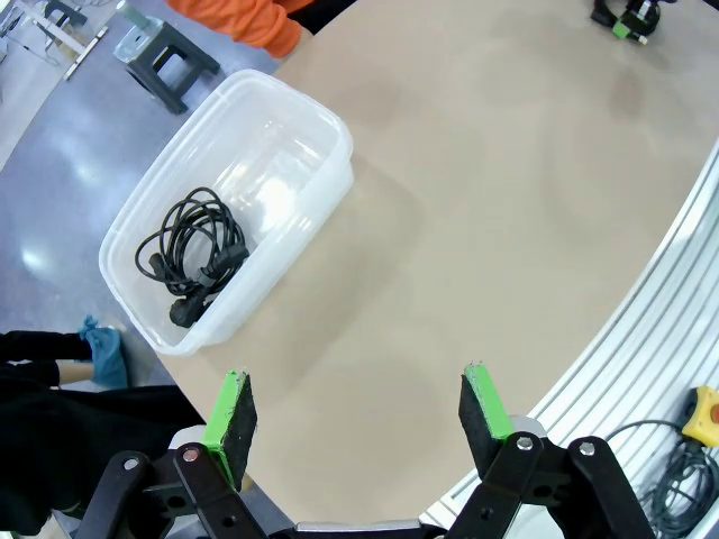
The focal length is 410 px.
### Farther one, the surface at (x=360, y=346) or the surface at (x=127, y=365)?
surface at (x=127, y=365)

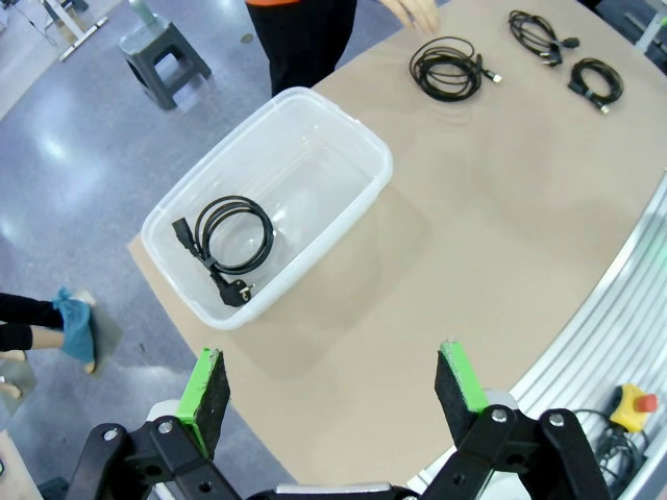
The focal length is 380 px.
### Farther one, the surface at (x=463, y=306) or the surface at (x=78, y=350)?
surface at (x=78, y=350)

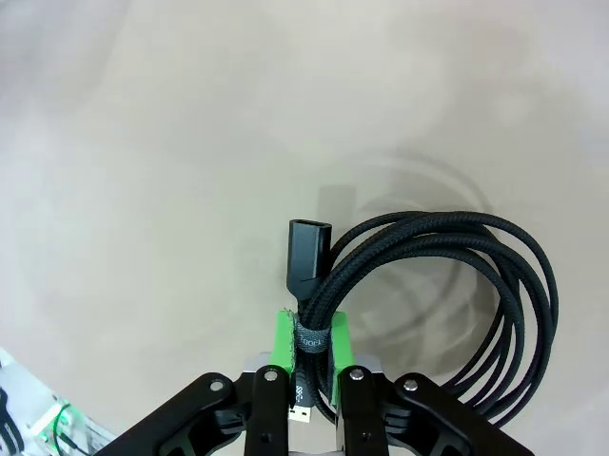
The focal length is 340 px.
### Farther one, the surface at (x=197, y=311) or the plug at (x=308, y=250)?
surface at (x=197, y=311)

